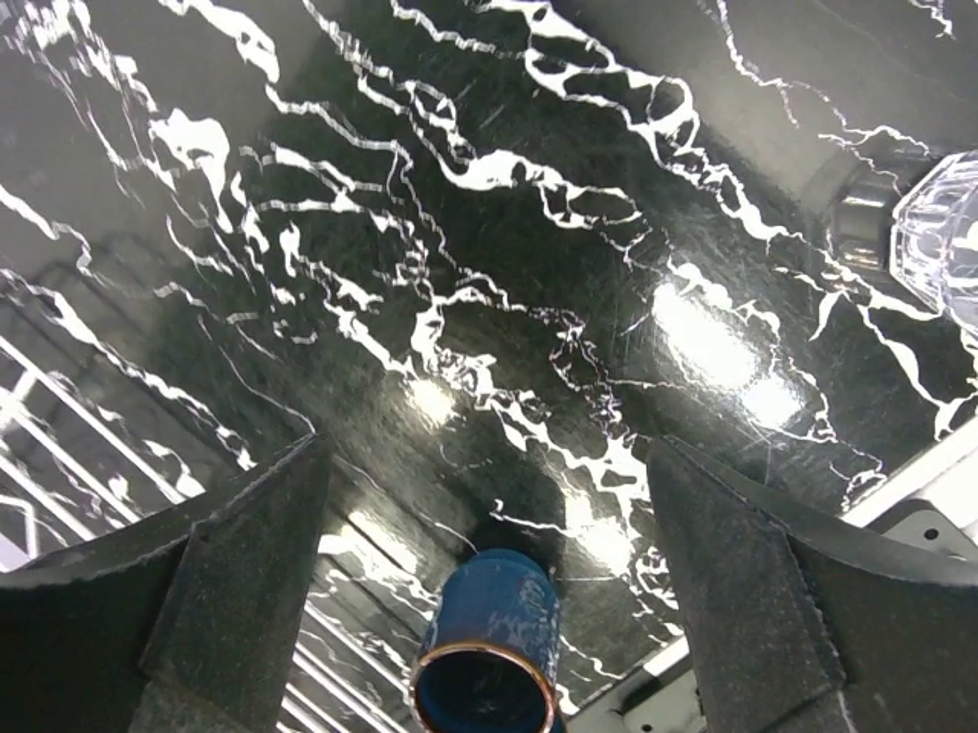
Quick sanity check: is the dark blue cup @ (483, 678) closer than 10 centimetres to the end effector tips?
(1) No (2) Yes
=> (1)
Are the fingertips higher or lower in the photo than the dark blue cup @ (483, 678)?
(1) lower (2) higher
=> (2)
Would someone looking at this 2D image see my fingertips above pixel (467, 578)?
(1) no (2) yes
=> (2)
